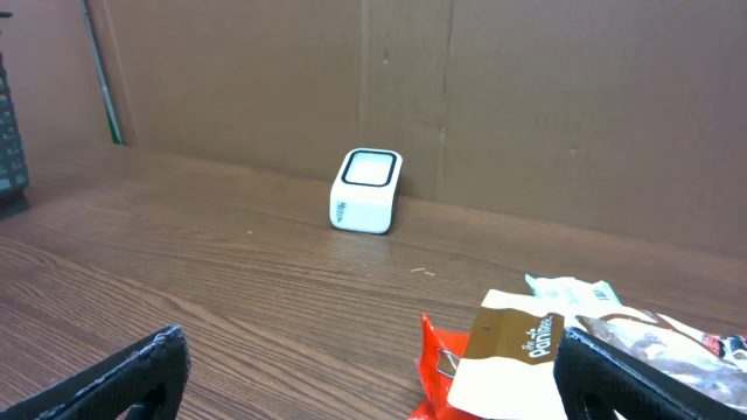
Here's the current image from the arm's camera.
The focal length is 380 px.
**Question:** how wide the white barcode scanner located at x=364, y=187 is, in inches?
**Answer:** 3.5 in

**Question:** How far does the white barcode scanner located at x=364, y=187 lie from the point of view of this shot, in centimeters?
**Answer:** 53.3 cm

